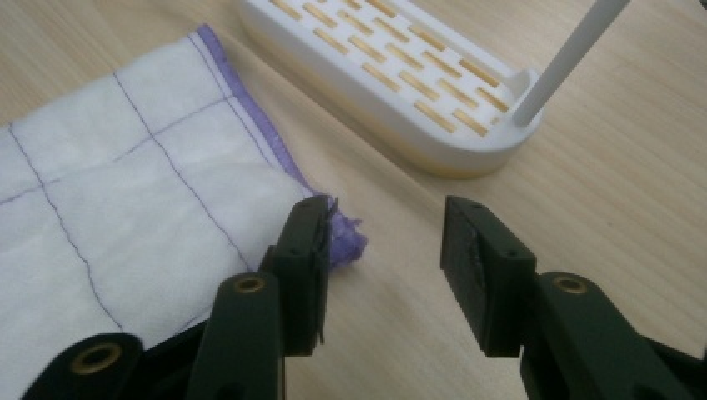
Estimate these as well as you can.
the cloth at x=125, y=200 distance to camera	6 in
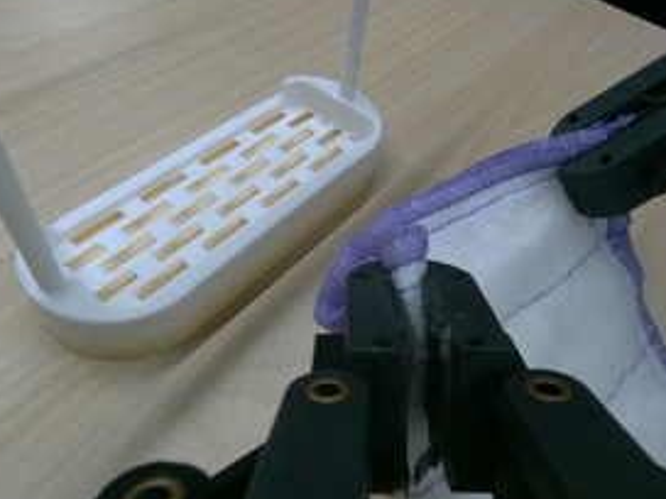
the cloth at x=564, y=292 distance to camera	5 in
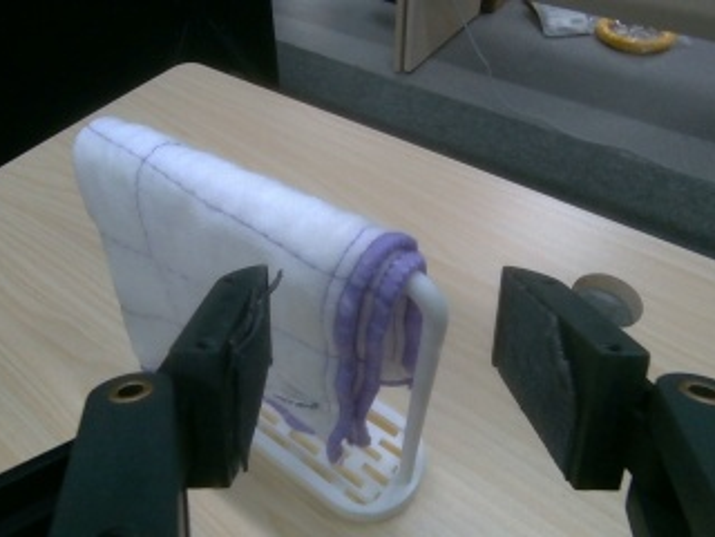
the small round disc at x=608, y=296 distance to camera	15 in
